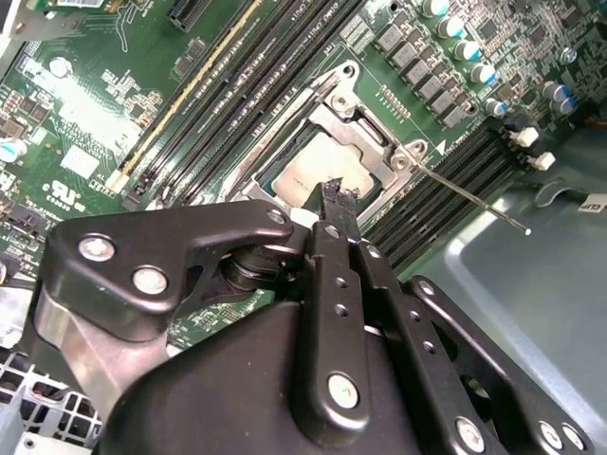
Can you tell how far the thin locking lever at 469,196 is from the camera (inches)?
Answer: 6.4 in
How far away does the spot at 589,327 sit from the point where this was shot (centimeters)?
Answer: 15.4 cm
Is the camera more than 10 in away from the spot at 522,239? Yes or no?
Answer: no
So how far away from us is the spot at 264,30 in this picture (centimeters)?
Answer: 15.9 cm
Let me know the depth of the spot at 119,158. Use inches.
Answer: 7.0 in
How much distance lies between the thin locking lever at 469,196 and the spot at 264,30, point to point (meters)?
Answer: 0.114 m
